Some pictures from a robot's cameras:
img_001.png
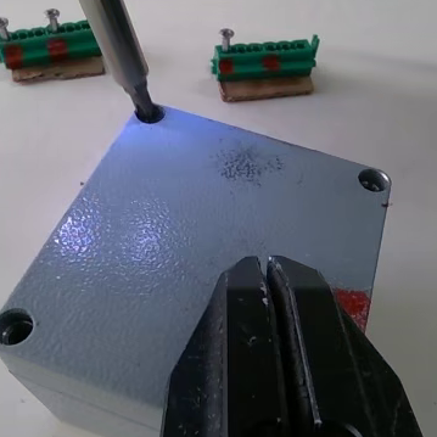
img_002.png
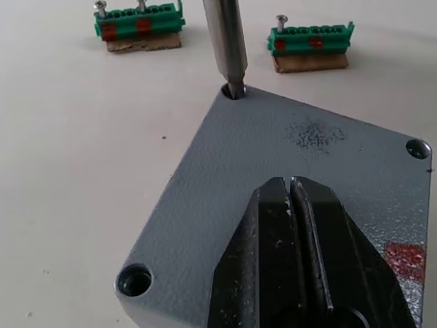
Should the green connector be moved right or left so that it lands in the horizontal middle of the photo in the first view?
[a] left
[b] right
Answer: a
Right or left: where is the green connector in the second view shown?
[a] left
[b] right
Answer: b
